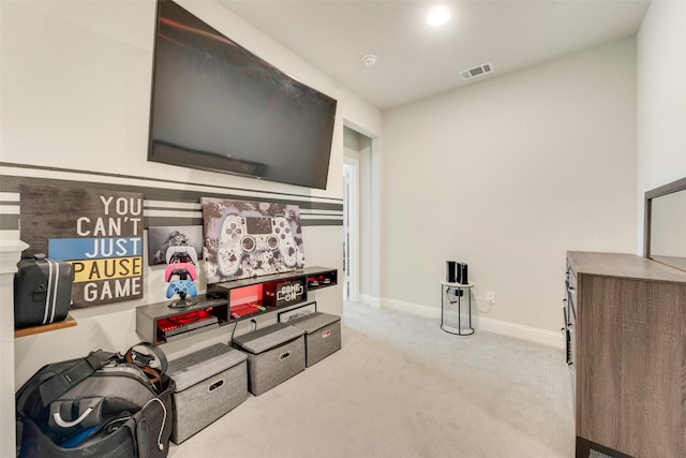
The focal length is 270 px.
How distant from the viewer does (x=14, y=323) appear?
1008 millimetres

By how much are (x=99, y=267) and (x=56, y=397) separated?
24.8 inches

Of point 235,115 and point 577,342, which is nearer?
point 577,342

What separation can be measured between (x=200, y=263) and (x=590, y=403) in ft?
7.85

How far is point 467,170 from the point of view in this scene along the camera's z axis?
3.16m

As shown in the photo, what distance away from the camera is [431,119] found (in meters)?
3.41

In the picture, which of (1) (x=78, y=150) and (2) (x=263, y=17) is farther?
(2) (x=263, y=17)

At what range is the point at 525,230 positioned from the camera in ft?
9.27

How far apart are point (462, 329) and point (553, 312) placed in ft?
2.89

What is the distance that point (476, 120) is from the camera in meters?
3.09

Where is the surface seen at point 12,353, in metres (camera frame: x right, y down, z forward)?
(-1.15, 0.43, 0.95)

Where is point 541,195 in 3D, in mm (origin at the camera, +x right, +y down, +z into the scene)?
(2002, -335, 2736)

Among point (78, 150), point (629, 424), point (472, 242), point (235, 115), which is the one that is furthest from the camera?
point (472, 242)

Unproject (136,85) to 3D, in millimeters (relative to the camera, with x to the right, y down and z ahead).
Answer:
(-1250, -870, 1646)

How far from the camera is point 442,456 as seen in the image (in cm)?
138

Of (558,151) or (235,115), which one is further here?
(558,151)

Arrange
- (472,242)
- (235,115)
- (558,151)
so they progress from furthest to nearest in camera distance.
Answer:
(472,242) → (558,151) → (235,115)

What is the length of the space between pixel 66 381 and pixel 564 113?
4.02 metres

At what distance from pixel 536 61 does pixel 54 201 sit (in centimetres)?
393

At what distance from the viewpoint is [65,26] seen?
1416 mm

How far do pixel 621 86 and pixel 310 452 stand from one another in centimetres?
367

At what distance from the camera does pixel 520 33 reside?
90.4 inches

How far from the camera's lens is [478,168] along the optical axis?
309 cm
